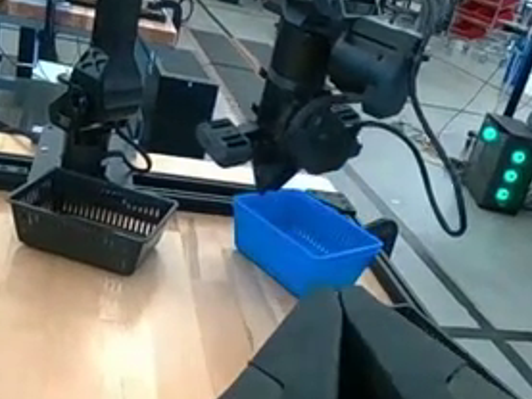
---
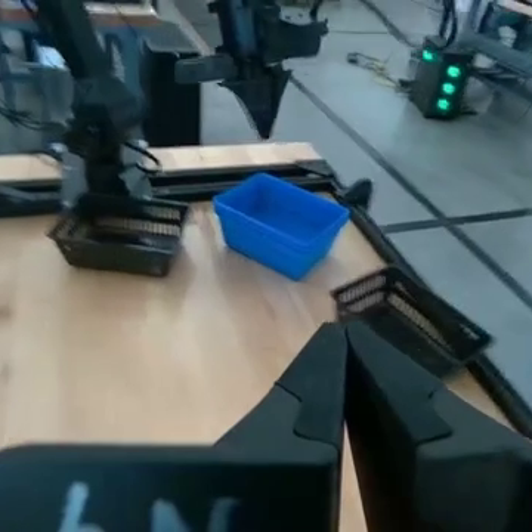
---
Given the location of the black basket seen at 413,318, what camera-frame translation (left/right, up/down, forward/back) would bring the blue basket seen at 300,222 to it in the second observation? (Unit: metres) 0.138 meters to the right; 0.130 meters down; 0.115 meters back
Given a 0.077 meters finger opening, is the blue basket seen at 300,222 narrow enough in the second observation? no
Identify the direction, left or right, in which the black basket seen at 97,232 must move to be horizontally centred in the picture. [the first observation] right
